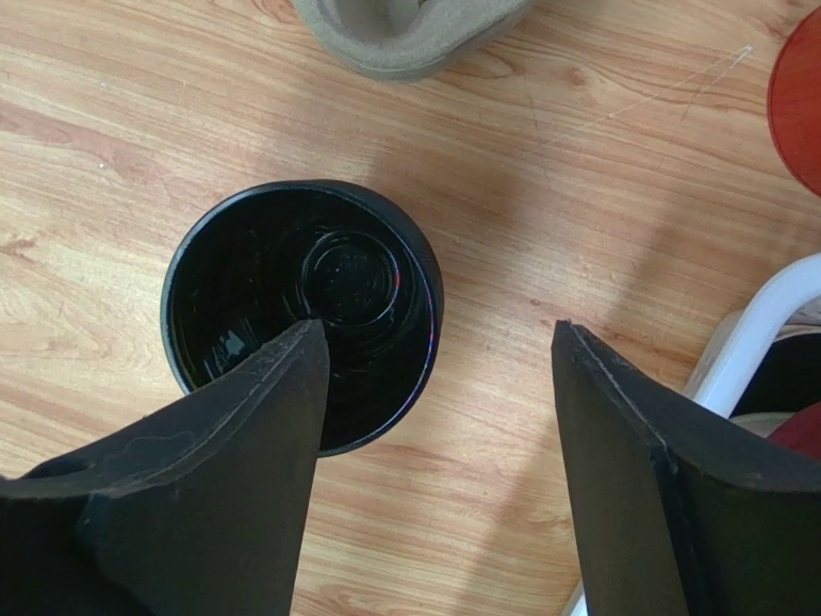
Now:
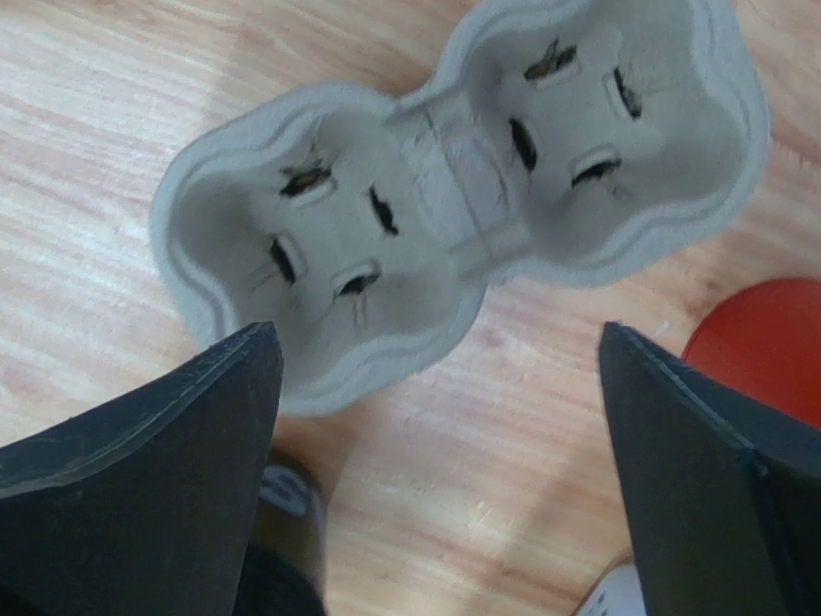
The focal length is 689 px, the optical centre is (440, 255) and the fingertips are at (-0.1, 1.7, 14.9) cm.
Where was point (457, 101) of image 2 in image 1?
out of view
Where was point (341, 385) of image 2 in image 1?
[431, 35]
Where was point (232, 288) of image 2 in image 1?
out of view
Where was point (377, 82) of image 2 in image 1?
out of view
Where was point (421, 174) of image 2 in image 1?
out of view
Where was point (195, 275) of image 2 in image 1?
out of view
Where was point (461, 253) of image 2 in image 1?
out of view
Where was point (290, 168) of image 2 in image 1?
out of view
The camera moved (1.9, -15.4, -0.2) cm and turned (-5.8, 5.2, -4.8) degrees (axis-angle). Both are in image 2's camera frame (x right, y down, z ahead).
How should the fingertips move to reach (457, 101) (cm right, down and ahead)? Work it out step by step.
Match in image 1: out of view, so can't triangulate
Estimated depth ≈ 22.9 cm
Right of the camera = (x − centre x) × depth / focal length = (457 − 440) × 22.9 / 689 = 0.6 cm
Down from the camera = (y − centre y) × depth / focal length = (101 − 255) × 22.9 / 689 = -5.1 cm
From the fingertips = (right, down, depth) − fingertips = (0.6, -5.1, 22.9) − (-0.1, 1.7, 14.9) = (0.7, -6.8, 8.0) cm
Between the fingers? no
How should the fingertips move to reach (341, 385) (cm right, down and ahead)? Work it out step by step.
Match in image 1: (431, 35)
Lens distortion: small
Corrected for the turn = (431, 35) rotated by (5.8, -5.2, 4.8) degrees = (389, -48)
Shift in y = -48 − 385 = -433 px
Pixels from centre = -48 − 255 = -303 px
Depth = (focal length × move down − pixels from centre × move ahead) / shift = (689 × (-15.4) − (-303) × (-0.2)) / (-433) = (-10610.6 − 60.6) / (-433) = -10671.2 / (-433) = 24.6 cm
Right of the camera = (x − centre x) × depth / focal length = (341 − 440) × 24.6 / 689 = -3.5 cm
Down from the camera = (y − centre y) × depth / focal length = (385 − 255) × 24.6 / 689 = 4.6 cm
From the fingertips = (right, down, depth) − fingertips = (-3.5, 4.6, 24.6) − (-0.1, 1.7, 14.9) = (-3.4, 2.9, 9.7) cm
Between the fingers? no
